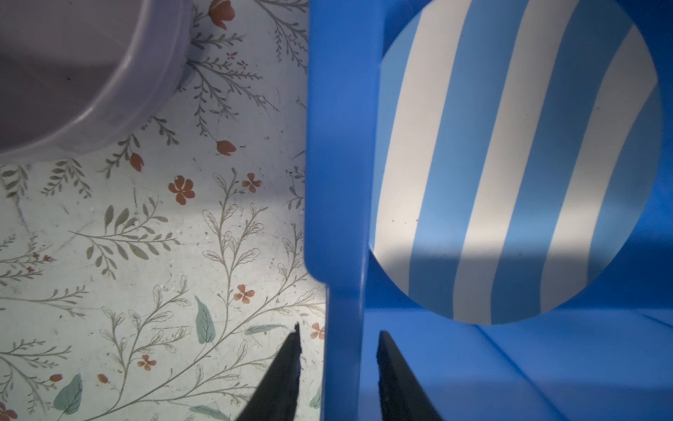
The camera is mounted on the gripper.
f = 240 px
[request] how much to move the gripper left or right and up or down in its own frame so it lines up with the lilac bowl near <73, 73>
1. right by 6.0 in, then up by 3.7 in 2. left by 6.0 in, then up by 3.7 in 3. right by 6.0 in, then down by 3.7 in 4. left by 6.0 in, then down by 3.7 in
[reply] 2. left by 6.0 in, then up by 3.7 in
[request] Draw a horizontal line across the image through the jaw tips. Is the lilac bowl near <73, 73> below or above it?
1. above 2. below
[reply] 1. above
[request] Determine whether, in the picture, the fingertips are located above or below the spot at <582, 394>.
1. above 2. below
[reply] 1. above
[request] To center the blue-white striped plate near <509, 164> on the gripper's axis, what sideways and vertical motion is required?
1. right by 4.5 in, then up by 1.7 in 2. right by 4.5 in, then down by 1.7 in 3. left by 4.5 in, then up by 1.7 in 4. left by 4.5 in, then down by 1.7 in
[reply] 1. right by 4.5 in, then up by 1.7 in
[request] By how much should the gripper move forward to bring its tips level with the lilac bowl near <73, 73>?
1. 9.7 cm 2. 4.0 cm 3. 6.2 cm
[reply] 1. 9.7 cm
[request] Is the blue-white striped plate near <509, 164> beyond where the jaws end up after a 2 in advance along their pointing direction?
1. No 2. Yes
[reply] 2. Yes
